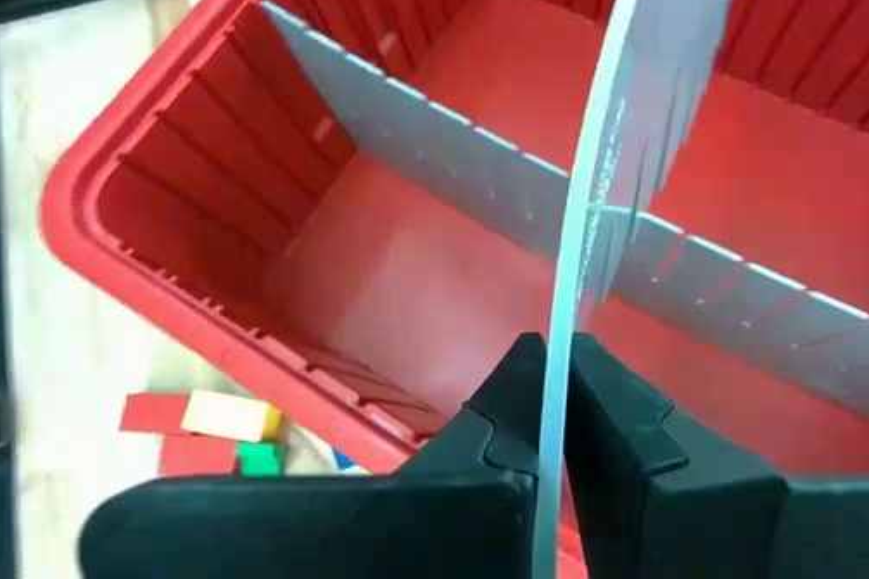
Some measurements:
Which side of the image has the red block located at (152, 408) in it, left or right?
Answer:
left
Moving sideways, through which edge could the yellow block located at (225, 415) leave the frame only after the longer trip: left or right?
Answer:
right
